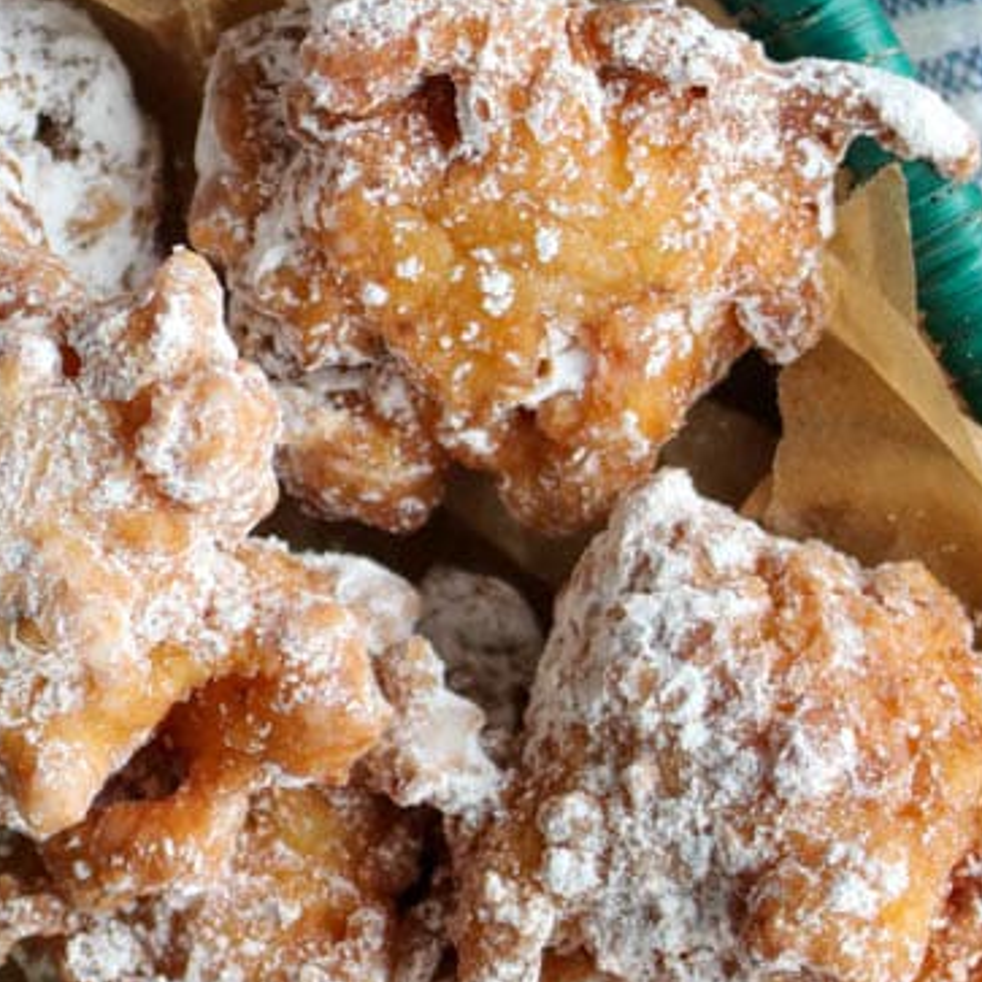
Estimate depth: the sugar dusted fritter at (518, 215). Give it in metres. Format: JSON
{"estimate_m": 0.470}
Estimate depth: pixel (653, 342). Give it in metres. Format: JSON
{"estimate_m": 0.474}
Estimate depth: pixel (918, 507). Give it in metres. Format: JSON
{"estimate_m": 0.486}
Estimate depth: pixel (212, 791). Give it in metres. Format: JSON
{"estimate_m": 0.465}
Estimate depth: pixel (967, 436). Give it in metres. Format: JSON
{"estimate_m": 0.483}
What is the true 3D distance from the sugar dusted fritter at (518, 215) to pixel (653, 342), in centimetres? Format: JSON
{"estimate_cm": 2.1}
